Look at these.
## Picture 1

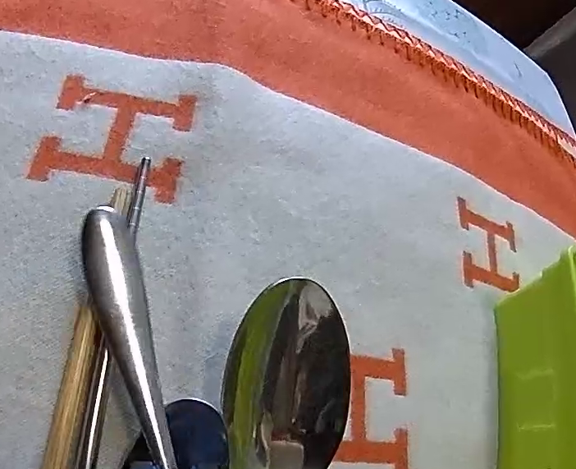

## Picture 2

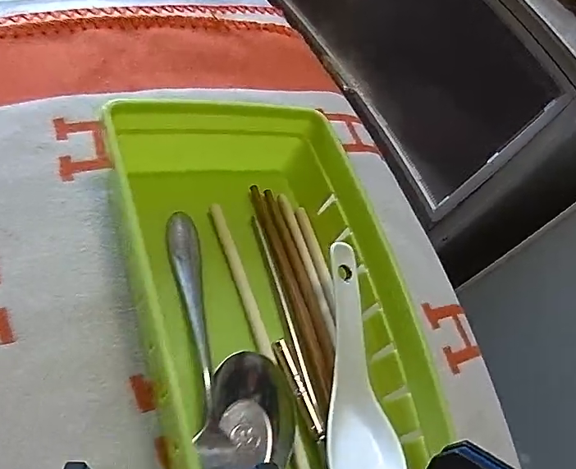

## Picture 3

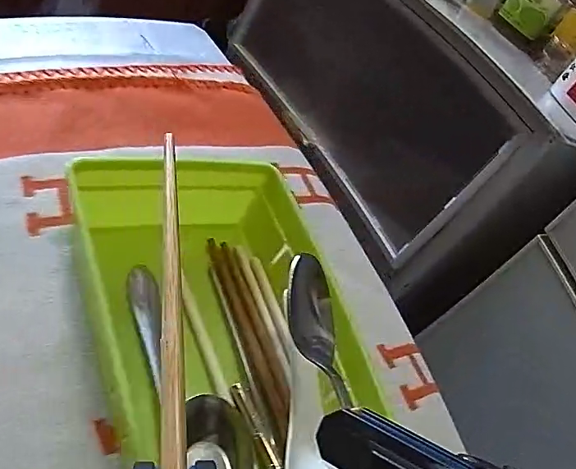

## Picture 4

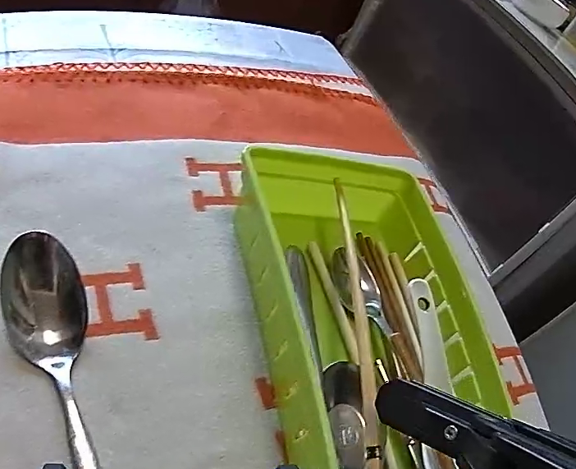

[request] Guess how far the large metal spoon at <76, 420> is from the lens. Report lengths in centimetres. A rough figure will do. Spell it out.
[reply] nineteen centimetres
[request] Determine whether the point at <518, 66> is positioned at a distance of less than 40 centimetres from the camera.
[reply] no
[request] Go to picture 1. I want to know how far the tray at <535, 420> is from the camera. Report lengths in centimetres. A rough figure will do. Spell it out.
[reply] seventeen centimetres
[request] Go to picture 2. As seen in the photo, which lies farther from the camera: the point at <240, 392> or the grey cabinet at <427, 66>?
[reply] the grey cabinet at <427, 66>
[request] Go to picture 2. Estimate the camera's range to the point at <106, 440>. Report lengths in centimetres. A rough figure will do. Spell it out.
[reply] eighteen centimetres
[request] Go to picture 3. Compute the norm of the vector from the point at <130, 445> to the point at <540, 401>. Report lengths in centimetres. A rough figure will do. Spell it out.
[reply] fifty-seven centimetres
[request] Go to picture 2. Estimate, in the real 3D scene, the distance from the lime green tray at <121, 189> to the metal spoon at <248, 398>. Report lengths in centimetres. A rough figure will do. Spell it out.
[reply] ten centimetres
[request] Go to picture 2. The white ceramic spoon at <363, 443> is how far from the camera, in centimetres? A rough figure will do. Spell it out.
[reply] twenty-one centimetres
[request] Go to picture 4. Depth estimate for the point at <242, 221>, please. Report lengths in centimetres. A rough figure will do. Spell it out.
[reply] twenty-eight centimetres
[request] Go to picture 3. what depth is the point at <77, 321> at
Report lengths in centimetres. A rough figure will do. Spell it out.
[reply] twenty-two centimetres
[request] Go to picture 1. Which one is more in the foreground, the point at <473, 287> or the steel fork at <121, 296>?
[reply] the steel fork at <121, 296>
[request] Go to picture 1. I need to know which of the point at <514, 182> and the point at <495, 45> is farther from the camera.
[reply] the point at <495, 45>
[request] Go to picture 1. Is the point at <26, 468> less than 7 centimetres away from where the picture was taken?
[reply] no
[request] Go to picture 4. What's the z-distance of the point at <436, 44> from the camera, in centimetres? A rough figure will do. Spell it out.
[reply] eighty centimetres
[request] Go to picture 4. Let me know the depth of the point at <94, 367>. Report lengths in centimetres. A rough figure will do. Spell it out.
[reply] twenty-one centimetres
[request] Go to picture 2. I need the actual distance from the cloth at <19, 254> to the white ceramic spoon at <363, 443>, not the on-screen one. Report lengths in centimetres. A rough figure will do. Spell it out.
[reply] seventeen centimetres
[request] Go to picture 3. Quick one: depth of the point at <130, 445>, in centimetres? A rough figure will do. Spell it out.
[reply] sixteen centimetres
